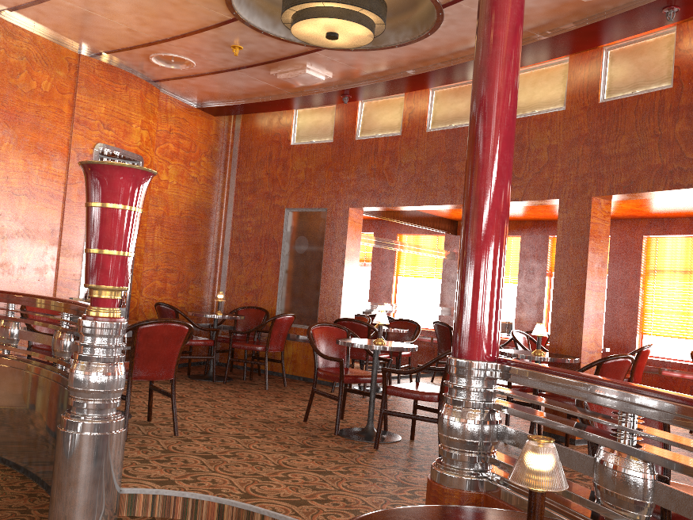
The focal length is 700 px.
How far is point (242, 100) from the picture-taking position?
8111mm

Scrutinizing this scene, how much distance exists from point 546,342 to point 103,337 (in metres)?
6.53

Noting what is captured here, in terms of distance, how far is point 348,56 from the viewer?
6.34 metres

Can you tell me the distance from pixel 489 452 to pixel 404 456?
1.93 metres

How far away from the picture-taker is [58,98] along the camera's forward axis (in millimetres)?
6517

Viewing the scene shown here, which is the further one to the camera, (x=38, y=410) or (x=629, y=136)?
(x=629, y=136)

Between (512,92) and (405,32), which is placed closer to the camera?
(512,92)

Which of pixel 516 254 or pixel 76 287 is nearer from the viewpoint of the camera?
pixel 76 287

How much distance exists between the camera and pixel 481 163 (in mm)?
3062

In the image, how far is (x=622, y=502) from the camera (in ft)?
7.54

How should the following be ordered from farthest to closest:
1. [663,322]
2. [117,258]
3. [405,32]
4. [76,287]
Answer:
[663,322], [76,287], [405,32], [117,258]

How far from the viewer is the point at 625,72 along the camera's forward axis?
5.78 meters

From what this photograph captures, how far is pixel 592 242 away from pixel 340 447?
272 cm

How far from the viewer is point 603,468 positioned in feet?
7.82

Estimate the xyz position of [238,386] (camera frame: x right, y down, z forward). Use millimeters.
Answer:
(-1137, 1333, 7393)

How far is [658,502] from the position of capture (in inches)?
86.9

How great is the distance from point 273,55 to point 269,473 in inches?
155

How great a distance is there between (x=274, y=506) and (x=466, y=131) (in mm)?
4627

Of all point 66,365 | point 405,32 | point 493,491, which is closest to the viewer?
point 493,491

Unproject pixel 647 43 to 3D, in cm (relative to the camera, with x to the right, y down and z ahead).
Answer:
(239, -172, 564)

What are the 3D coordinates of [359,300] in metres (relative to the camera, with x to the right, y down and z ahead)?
(0.15, 0.48, 8.52)

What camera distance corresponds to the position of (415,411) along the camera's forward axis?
540 centimetres

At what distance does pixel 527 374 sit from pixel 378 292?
6.02m
